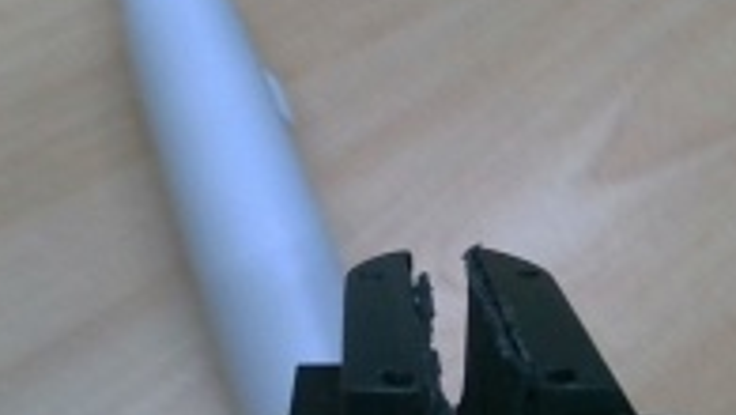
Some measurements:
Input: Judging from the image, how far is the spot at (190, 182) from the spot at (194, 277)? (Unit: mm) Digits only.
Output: 17
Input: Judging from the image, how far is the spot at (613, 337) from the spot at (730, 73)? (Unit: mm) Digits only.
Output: 77
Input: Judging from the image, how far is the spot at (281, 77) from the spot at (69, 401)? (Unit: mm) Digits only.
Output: 81
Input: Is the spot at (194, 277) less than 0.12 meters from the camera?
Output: No.
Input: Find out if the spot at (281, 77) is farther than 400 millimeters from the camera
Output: No.
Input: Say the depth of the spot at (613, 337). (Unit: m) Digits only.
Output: 0.158
